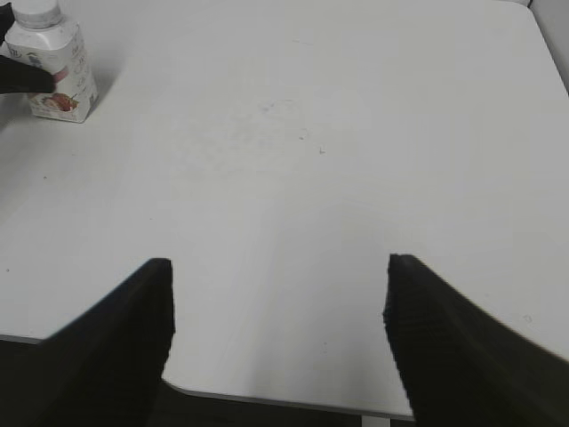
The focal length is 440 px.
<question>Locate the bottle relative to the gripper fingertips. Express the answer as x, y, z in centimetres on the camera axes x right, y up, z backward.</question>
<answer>(-22.1, 17.1, -28.4)</answer>
